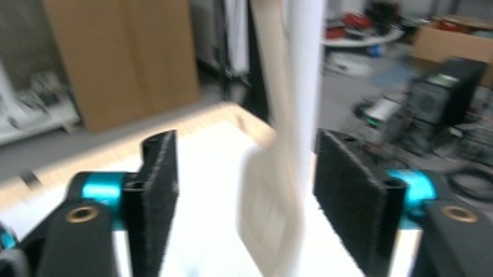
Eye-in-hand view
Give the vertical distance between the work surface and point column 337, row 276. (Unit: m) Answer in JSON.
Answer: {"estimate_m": 0.000}
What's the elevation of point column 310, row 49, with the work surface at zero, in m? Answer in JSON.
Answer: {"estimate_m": 0.261}
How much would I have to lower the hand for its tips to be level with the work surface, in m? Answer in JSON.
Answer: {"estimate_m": 0.247}
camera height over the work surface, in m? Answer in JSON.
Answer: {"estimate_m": 0.312}
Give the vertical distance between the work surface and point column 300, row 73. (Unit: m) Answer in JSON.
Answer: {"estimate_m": 0.249}
